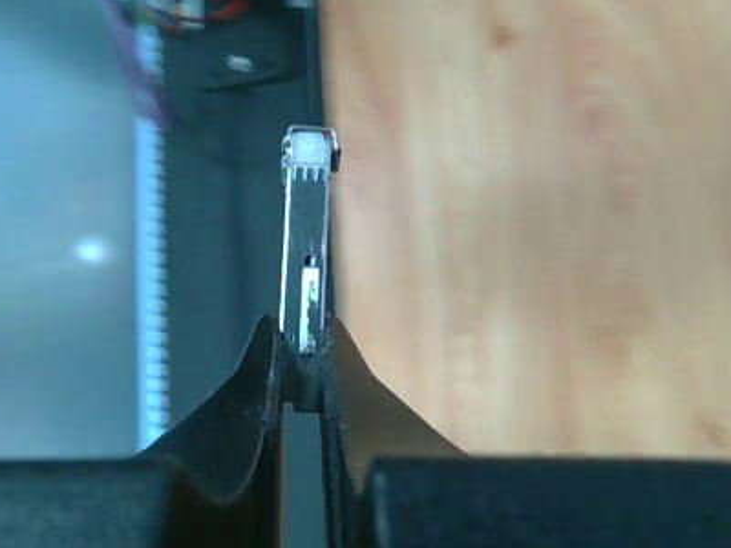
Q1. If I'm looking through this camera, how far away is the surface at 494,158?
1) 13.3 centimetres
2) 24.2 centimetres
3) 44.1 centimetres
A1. 3

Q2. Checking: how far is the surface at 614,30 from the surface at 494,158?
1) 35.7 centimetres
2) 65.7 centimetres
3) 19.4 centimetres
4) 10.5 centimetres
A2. 4

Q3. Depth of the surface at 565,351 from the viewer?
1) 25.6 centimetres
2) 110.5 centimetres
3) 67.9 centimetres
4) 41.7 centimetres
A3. 4

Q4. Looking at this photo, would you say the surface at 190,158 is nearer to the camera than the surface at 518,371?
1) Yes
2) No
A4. 2

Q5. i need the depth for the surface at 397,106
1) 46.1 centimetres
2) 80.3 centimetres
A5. 1

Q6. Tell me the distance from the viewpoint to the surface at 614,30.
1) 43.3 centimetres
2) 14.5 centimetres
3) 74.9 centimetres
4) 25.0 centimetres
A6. 1

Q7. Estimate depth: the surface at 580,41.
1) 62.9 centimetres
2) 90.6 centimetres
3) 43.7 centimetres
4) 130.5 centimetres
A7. 3

